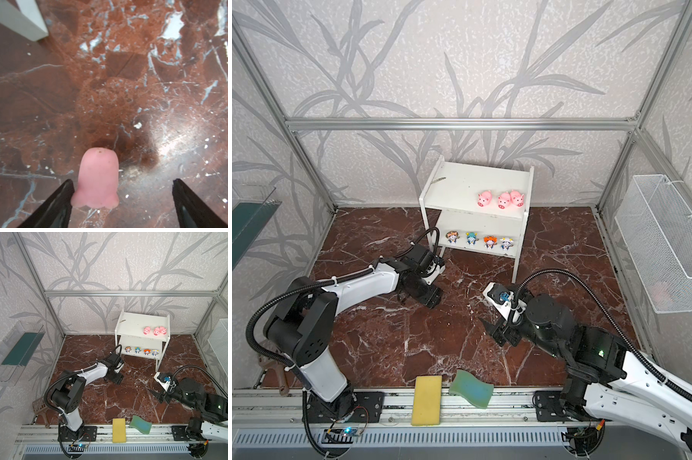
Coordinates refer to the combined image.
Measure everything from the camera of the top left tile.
(1) Please give the horizontal and the vertical move that line up the jaws with the pink pig at pixel 97,177.
Solution: left 1.8 cm; up 0.7 cm
